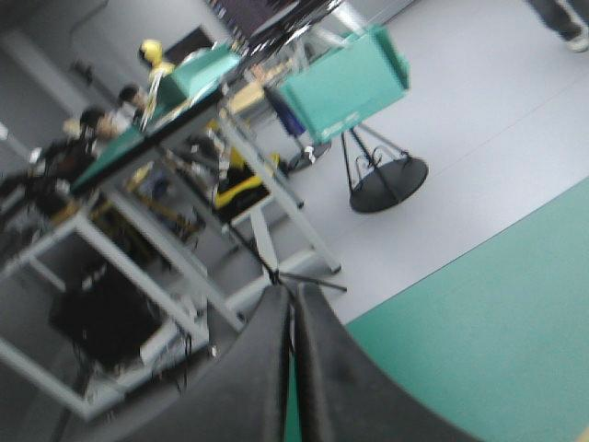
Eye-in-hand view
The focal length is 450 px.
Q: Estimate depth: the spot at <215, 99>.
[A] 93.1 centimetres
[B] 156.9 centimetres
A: B
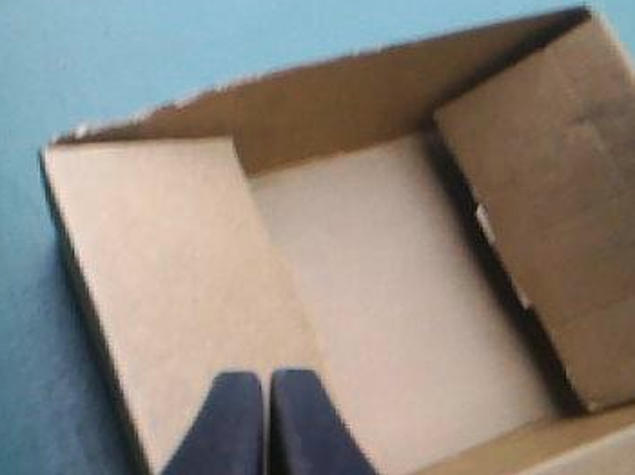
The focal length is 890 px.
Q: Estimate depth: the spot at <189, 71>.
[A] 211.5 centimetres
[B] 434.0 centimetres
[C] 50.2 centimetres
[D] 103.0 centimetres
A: C
